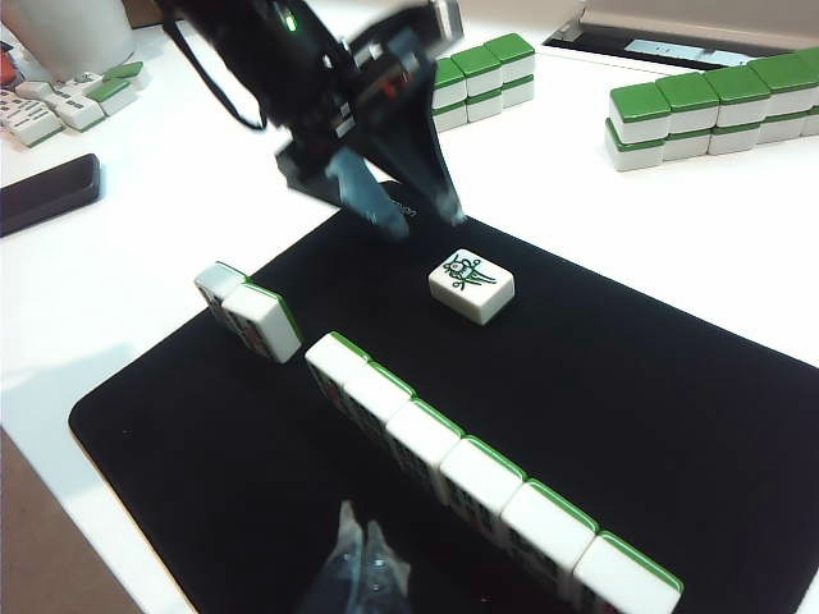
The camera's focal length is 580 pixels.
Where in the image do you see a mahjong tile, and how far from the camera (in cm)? [471, 284], 34.8 cm
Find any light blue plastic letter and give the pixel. I can't spot any light blue plastic letter.
